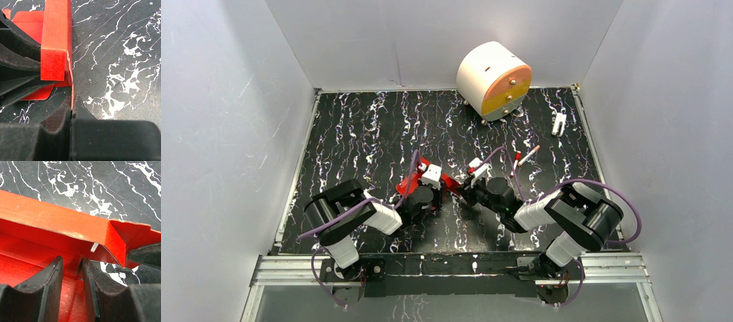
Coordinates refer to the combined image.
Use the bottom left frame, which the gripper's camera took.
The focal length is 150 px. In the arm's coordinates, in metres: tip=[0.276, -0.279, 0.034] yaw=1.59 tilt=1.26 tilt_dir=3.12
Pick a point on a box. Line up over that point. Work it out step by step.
Box: at (18, 248)
Where the gripper would land: (71, 260)
Gap right in the picture ≈ -0.059 m
Gap up in the picture ≈ 0.016 m
Picture right, in the arm's axes = (cos(yaw), sin(yaw)) = (cos(1.59), sin(1.59)) = (-0.019, 1.000)
Picture up, in the arm's axes = (-sin(yaw), cos(yaw)) = (-1.000, -0.019)
Move = gap right × picture right + gap up × picture up = -0.059 × (-0.019, 1.000) + 0.016 × (-1.000, -0.019) = (-0.015, -0.059) m
Target = tip + move = (0.276, -0.279) + (-0.015, -0.059) = (0.261, -0.338) m
Distance to move = √((-0.015)² + (-0.059)²) = 0.061 m
Lined up already (within 0.02 m)? 0.061 ≥ 0.02, so no
